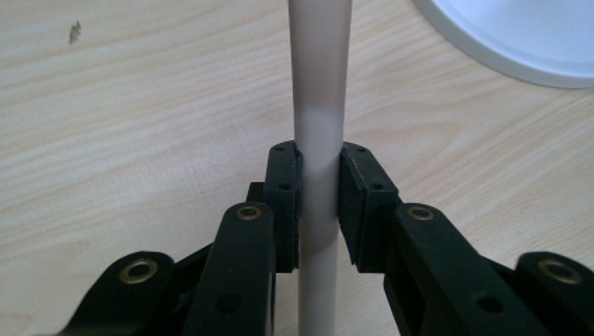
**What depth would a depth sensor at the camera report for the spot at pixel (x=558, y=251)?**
about 16.5 centimeters

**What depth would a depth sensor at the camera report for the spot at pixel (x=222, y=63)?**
about 18.1 centimeters

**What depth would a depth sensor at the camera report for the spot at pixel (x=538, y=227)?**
about 16.8 centimeters

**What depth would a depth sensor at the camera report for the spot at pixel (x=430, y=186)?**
about 17.0 centimeters

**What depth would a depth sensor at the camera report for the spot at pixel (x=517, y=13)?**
about 20.4 centimeters

